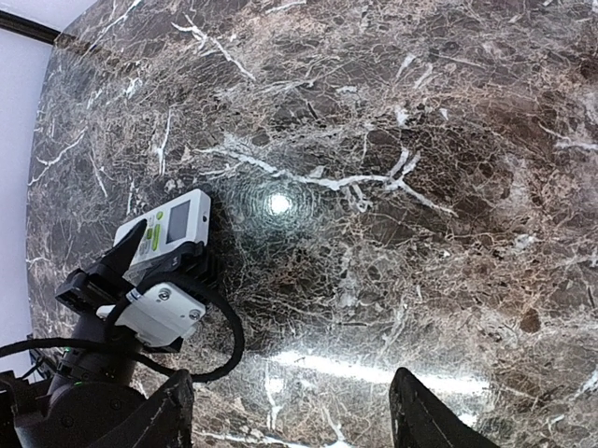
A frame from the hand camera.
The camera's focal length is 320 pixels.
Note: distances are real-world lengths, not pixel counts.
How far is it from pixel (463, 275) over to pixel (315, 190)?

around 12.2cm

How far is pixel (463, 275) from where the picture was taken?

around 18.9cm

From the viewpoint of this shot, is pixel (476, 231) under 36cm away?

yes

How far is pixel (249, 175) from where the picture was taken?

around 26.2cm

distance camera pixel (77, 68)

around 43.2cm

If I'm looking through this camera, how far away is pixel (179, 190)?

around 29.8cm

